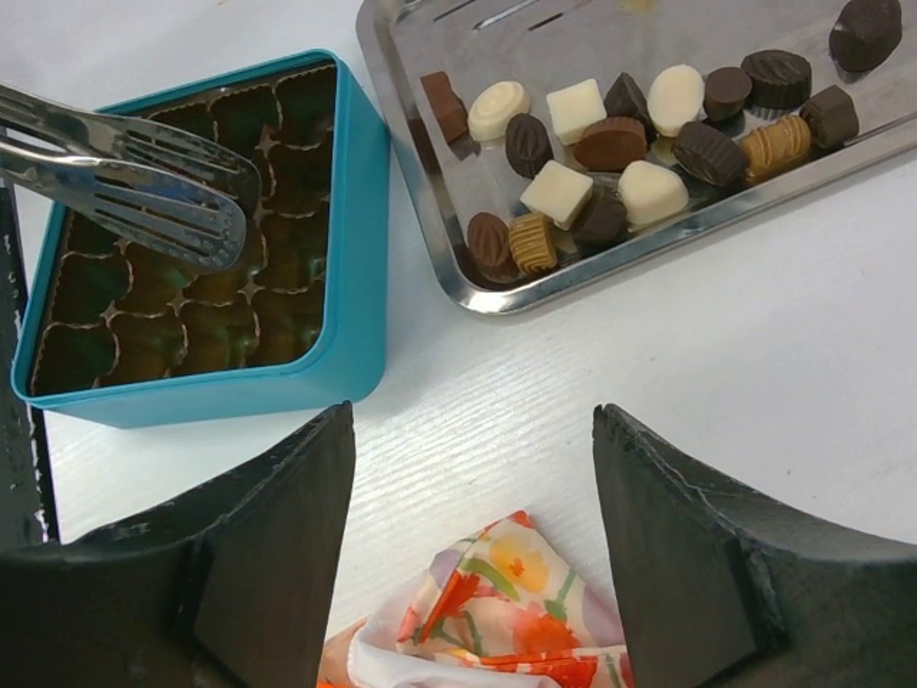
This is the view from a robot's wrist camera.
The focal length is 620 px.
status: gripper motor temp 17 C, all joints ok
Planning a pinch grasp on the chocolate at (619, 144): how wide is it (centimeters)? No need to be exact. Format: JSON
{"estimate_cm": 4}
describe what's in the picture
A wrist or gripper camera view of a white table with assorted chocolates on a metal tray, a teal box with dividers, metal tongs over the box, and a floral cloth between two dark gripper fingers.
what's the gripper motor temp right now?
The gripper motor is at 17 C.
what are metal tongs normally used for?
They're used for gripping and moving items, often food, without touching them by hand.
